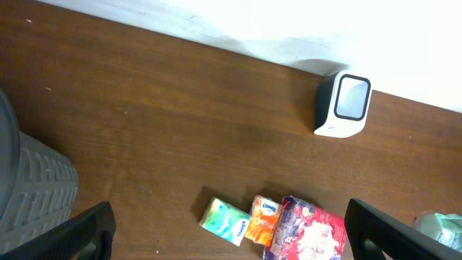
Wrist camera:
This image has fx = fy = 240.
<question>to reach the grey bin at (39, 177) do the jaws go right? True or false?</question>
<answer>False</answer>
<question>The gripper needs to line up with the orange pack at (267, 209); what side-to-side move does that take?</question>
<answer>6.4 cm to the right</answer>
<question>Depth estimate for the grey bin at (39, 177), please.</question>
<answer>21.6 cm</answer>
<question>Would the gripper still be short of the orange pack at (267, 209) after advancing 60 cm in the direction it points? True or false?</question>
<answer>False</answer>
